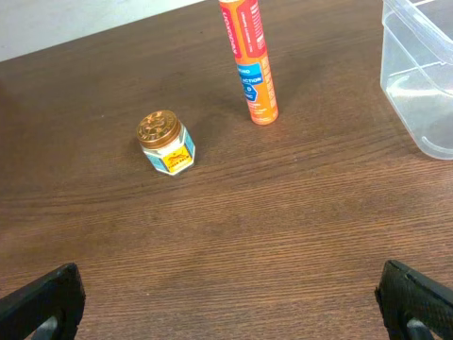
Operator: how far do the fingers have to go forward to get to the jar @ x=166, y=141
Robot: ~17.6 centimetres.
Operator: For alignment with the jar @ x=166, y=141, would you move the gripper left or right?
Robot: Left.
